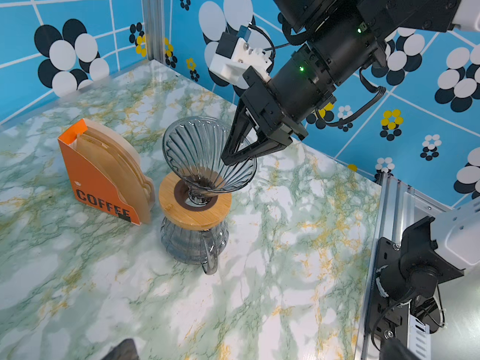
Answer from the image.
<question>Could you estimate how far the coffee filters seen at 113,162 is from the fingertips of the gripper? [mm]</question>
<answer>373 mm</answer>
